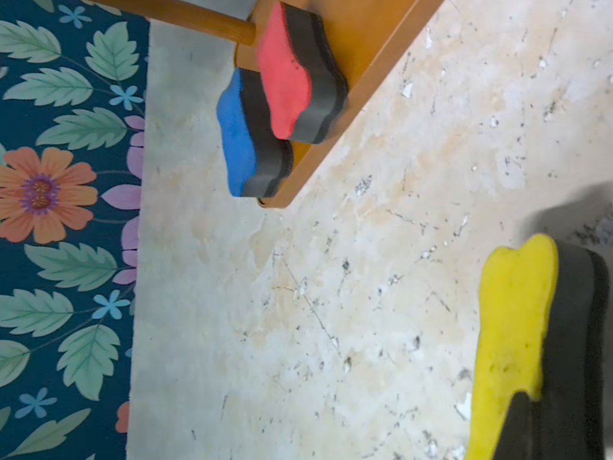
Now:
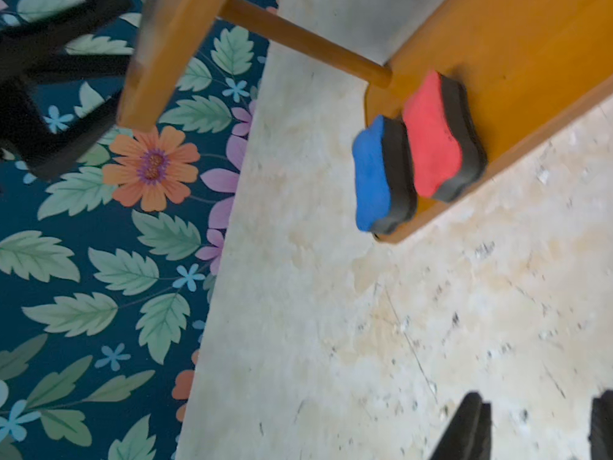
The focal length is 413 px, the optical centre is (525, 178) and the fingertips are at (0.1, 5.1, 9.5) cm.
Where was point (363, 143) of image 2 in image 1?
[225, 103]
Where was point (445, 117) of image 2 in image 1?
[292, 46]
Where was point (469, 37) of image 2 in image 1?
out of view
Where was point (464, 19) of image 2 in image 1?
out of view
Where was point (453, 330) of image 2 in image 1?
[346, 278]
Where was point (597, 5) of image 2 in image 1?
out of view
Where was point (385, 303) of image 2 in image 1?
[284, 271]
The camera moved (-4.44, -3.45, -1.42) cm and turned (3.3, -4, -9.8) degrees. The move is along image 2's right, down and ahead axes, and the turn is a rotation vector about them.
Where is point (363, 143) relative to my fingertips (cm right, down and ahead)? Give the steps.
Match in image 1: (225, 103)
Lens distortion: small
Corrected for the turn = (225, 103) rotated by (-3.3, 4, 9.8) degrees = (284, 85)
Shift in x = 284 - 363 = -79 px
Pixels from centre = 284 - 525 = -241 px
Depth = (focal length * move right - pixels from centre * move ahead) / shift = (413 * (-4.44) - (-241) * (-1.42)) / (-79) = (-1833.72 - 342.22) / (-79) = -2175.94 / (-79) = 27.5 cm
Right of the camera = (x - centre x) * depth / focal length = (363 - 525) * 27.5 / 413 = -10.8 cm
Down from the camera = (y - centre y) * depth / focal length = (143 - 178) * 27.5 / 413 = -2.3 cm
From the fingertips = (right, down, depth) - fingertips = (-10.8, -2.3, 27.5) - (0.1, 5.1, 9.5) = (-10.9, -7.4, 18.0) cm
Would closing now pinch that exact spot? no
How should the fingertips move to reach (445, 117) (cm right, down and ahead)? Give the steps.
Match in image 1: (292, 46)
Lens distortion: small
Corrected for the turn = (292, 46) rotated by (-3.3, 4, 9.8) degrees = (355, 42)
Shift in x = 355 - 445 = -90 px
Pixels from centre = 355 - 525 = -170 px
Depth = (focal length * move right - pixels from centre * move ahead) / shift = (413 * (-4.44) - (-170) * (-1.42)) / (-90) = (-1833.72 - 241.4) / (-90) = -2075.12 / (-90) = 23.1 cm
Right of the camera: about -4.5 cm
Down from the camera: about -3.2 cm
From the fingertips = (right, down, depth) - fingertips = (-4.5, -3.2, 23.1) - (0.1, 5.1, 9.5) = (-4.6, -8.3, 13.6) cm
Would closing now pinch that exact spot? no
